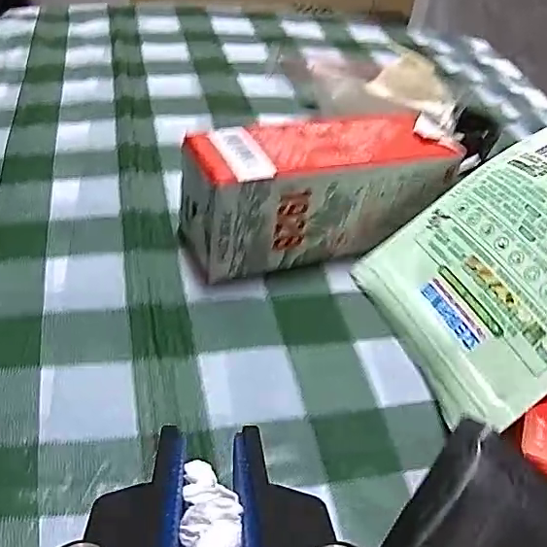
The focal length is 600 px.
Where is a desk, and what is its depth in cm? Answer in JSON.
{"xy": [17, 264], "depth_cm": 23.9}
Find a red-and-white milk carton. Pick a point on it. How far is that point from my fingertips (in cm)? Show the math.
Where the fingertips would meet: at (211, 449), depth ≈ 13.1 cm
Red-and-white milk carton: at (309, 196), depth ≈ 22.6 cm
Forward = object depth - fingertip depth = 22.6 - 13.1 = 9.5 cm
Right of the fingertips ≈ 3.8 cm
Down from the fingertips ≈ -7.2 cm
Total distance = √(forward² + right² + down²) = √(9.5² + 3.8² + (-7.2)²) = 12.5 cm
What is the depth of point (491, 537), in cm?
13.6
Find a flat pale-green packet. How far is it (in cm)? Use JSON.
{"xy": [513, 274], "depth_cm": 20.3}
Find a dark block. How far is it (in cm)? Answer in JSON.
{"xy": [503, 527], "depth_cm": 13.7}
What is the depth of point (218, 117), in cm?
33.7
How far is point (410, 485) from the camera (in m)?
0.180
